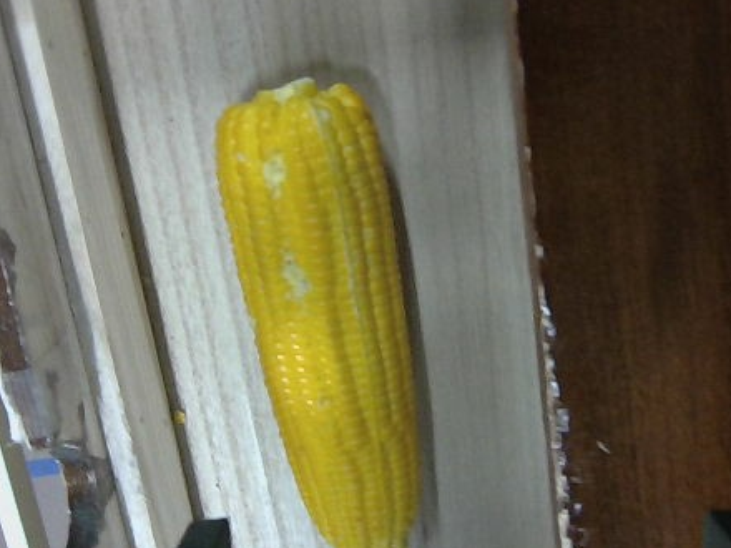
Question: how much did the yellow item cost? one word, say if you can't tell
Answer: unknown

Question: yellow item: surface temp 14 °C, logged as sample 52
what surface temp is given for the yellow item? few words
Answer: 14 °C

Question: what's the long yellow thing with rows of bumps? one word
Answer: corn

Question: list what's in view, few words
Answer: corn cob, pale grained panel, dark brown surface

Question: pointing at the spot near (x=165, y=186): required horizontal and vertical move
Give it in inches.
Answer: 3.7 in left / 2.7 in up.

